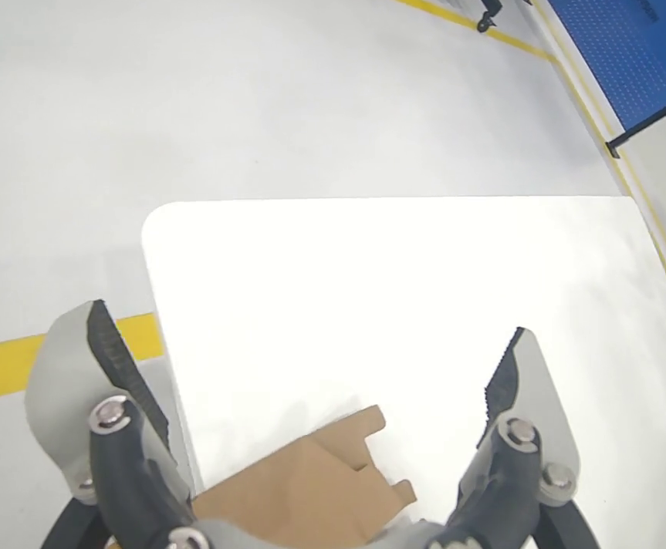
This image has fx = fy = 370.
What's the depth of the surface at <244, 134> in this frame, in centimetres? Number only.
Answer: 114.1
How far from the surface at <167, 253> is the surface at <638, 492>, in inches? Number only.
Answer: 26.0
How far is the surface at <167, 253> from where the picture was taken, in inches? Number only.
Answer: 9.8
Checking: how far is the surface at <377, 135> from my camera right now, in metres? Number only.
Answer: 1.471
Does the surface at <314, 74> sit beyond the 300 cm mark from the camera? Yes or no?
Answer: No
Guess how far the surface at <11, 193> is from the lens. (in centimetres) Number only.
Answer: 76.3
